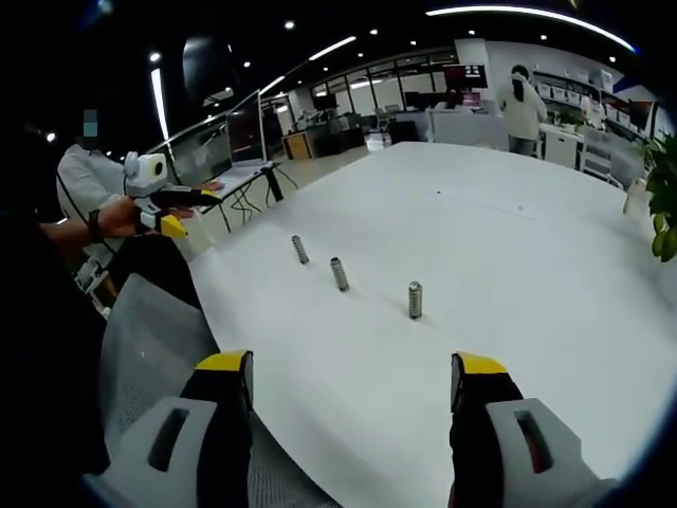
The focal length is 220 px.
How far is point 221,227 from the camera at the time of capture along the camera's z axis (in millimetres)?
2916

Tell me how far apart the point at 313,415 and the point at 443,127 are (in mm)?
1383

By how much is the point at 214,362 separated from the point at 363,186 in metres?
0.65

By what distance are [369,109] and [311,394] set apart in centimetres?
662.4

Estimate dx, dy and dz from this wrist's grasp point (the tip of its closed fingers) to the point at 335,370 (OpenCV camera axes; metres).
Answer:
(-0.017, 0.069, 0.113)

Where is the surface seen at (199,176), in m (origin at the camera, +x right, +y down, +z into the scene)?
(-4.102, -2.287, 4.922)

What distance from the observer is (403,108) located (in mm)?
4954

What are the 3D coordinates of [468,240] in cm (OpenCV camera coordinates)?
(21.5, -3.2, 35.8)

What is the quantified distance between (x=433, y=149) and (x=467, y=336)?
0.93 m

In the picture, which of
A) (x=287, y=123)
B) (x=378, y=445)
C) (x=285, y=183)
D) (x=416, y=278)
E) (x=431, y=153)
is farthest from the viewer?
(x=287, y=123)

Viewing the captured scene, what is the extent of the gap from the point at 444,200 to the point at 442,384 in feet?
1.38

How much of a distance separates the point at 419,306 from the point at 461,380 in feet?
0.59

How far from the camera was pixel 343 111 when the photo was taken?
5301mm

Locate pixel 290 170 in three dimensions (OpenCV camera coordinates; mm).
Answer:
(-1250, -1925, 4543)

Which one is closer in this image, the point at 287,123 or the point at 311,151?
the point at 311,151

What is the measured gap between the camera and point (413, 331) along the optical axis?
0.26 metres

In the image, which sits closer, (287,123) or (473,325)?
(473,325)

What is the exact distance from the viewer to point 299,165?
4.74m

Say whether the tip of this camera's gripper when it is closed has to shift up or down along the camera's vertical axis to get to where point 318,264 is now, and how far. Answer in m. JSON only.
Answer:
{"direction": "up", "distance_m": 0.052}

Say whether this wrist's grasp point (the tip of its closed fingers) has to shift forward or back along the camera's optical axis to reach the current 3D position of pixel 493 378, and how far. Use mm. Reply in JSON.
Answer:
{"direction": "back", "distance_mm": 51}

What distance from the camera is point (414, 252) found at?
37.0cm

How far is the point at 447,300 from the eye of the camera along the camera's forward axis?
27.7cm

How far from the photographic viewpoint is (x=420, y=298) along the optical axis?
249 mm

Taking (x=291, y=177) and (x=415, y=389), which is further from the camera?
(x=291, y=177)

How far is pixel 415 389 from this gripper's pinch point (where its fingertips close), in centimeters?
12.5

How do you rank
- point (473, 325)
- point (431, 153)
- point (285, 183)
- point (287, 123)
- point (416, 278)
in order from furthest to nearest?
1. point (287, 123)
2. point (285, 183)
3. point (431, 153)
4. point (416, 278)
5. point (473, 325)

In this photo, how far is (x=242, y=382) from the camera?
79 millimetres
